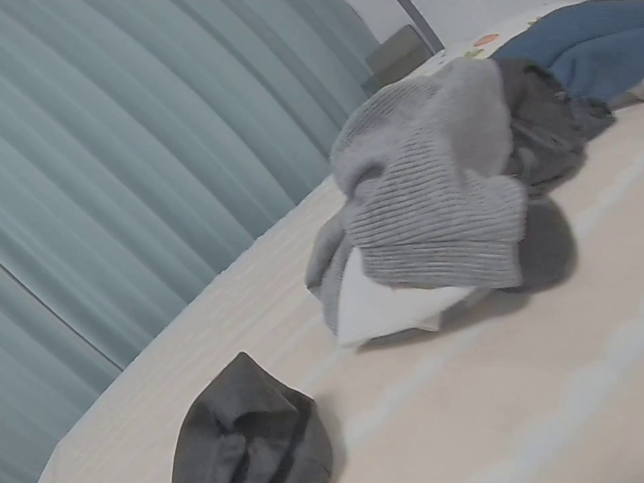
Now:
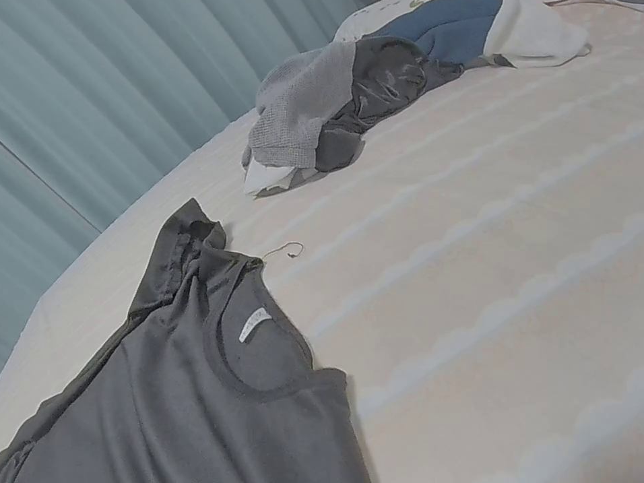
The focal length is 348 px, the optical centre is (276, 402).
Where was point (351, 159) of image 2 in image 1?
[568, 267]
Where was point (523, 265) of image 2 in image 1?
out of view
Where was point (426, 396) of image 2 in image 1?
out of view
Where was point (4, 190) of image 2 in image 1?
[17, 323]
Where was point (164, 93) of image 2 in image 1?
[182, 213]
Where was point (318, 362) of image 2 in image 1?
out of view
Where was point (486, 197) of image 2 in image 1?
out of view
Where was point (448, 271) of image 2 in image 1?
out of view
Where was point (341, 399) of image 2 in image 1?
out of view
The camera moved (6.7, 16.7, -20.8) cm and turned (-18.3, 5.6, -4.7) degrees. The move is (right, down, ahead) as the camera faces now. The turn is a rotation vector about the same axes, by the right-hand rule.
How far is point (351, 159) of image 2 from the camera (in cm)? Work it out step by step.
In image 1: (568, 267)
Lens distortion: too large to triangulate
Depth ≈ 34.2 cm
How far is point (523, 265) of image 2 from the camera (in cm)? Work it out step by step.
In image 1: out of view, so can't triangulate
Depth ≈ 16.3 cm
